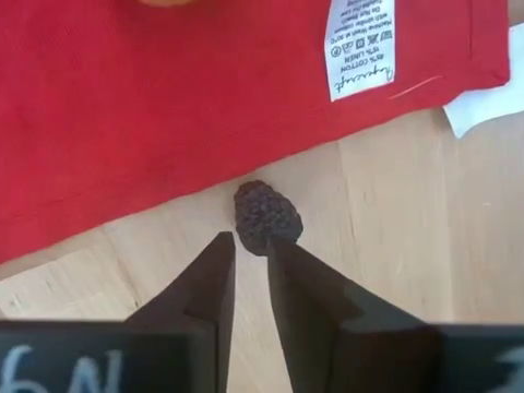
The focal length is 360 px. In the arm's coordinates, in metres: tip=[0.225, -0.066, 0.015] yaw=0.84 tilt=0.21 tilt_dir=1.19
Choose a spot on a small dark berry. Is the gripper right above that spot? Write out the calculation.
Small dark berry: at (266, 216)
Where the gripper would land: (241, 238)
Gap right in the picture ≈ 0.009 m
Gap up in the picture ≈ 0.008 m
Picture right, in the arm's axes = (cos(yaw), sin(yaw)) = (cos(0.84), sin(0.84)) = (0.667, 0.745)
Picture up, in the arm's axes = (-sin(yaw), cos(yaw)) = (-0.745, 0.667)
Move = gap right × picture right + gap up × picture up = 0.009 × (0.667, 0.745) + 0.008 × (-0.745, 0.667) = (0.000, 0.012) m
Target = tip + move = (0.225, -0.066) + (0.000, 0.012) = (0.225, -0.054) m
Length of the move = √(0.000² + 0.012²) = 0.012 m
Lined up (within 0.02 m)? 0.012 < 0.02, so yes
